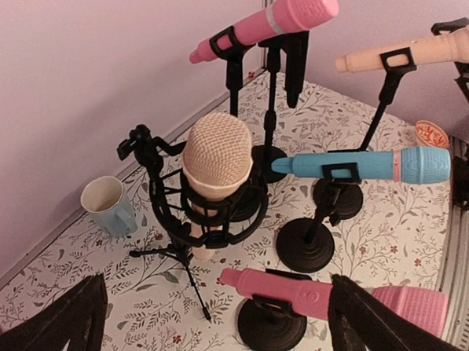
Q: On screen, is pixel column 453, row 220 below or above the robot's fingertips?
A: Above
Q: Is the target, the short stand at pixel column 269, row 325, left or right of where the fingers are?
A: right
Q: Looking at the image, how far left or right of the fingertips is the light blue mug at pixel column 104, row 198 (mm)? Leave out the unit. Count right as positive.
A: -212
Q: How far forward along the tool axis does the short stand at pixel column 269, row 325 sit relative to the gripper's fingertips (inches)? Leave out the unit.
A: 6.0
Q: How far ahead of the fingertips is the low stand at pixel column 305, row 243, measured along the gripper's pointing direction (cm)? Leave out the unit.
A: 28.1
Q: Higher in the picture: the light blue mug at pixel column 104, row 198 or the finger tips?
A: The light blue mug at pixel column 104, row 198
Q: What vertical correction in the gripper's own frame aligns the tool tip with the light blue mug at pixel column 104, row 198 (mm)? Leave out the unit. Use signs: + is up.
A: -186
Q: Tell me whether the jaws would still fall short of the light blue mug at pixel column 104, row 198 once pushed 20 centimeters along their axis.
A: Yes
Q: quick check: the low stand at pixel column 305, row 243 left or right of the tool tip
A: right
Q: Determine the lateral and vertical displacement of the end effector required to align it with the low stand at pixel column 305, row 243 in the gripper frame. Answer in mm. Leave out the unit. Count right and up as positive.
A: 164, -245
